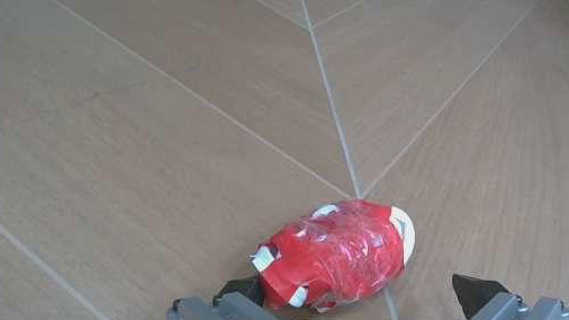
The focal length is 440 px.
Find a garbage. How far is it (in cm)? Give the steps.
Position in the image: (336, 251)
Edges: (317, 209), (356, 301)
Size in the image = √((356 − 317)² + (301 − 209)²) = 100 px
Actual size ≈ 4.7 cm
Depth = focal length × actual size / size in the image = 440 × 4.7 / 100 = 20.7 cm
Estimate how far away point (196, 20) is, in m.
0.367
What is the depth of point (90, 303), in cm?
19.8
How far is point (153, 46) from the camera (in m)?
0.330
